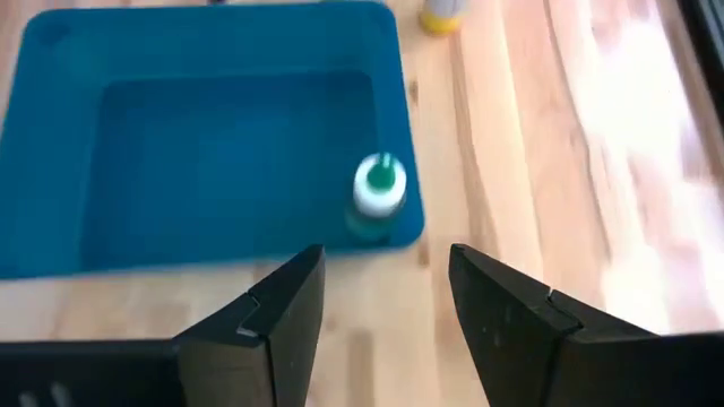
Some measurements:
Query: What's the distance from the claw tips to the small whitish bottle near (380,176) (metres)? Reply in plain English.
Result: approx 0.083 m
